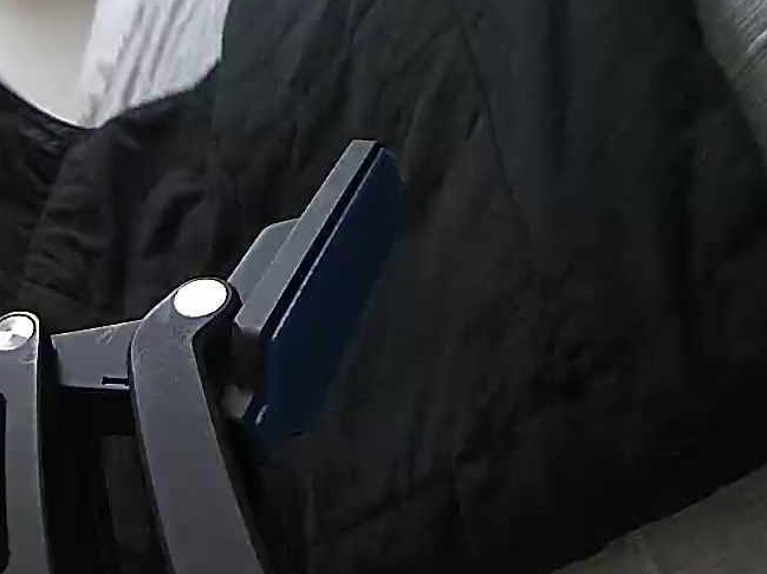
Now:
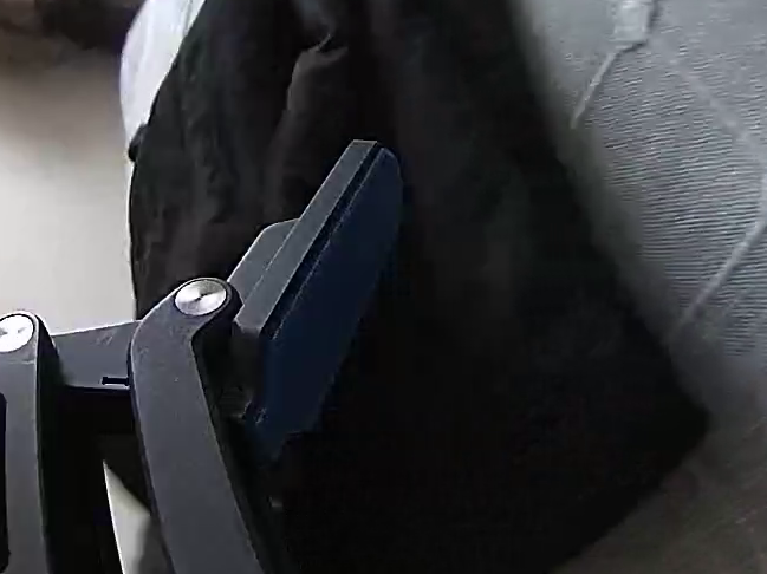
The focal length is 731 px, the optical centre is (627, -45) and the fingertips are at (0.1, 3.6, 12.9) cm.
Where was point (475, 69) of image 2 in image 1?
out of view
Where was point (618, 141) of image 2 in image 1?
out of view
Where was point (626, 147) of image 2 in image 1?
out of view
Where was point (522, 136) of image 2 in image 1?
[678, 59]
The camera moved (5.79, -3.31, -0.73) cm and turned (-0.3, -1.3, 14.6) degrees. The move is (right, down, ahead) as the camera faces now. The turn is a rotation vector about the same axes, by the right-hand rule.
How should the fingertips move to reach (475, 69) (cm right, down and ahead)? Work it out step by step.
Same point in image 1: out of view, so can't triangulate
Depth by eye: about 20.8 cm
Right of the camera = (x - centre x) * depth / focal length = (475 - 627) * 20.8 / 731 = -4.3 cm
Down from the camera = (y - centre y) * depth / focal length = (69 - (-45)) * 20.8 / 731 = 3.2 cm
Offset = (right, down, depth) - fingertips = (-4.3, 3.2, 20.8) - (0.1, 3.6, 12.9) = (-4.4, -0.4, 7.9) cm
If I closed now, would that point be between the fingertips? no
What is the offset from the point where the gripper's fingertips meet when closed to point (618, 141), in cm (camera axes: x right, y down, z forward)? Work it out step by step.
Same point in image 1: out of view, so can't triangulate
Depth by eye: about 18.0 cm
Right of the camera = (x - centre x) * depth / focal length = (618 - 627) * 18.0 / 731 = -0.2 cm
Down from the camera = (y - centre y) * depth / focal length = (141 - (-45)) * 18.0 / 731 = 4.6 cm
Offset = (right, down, depth) - fingertips = (-0.2, 4.6, 18.0) - (0.1, 3.6, 12.9) = (-0.3, 1.0, 5.1) cm
If I closed now, would that point be between the fingertips? no
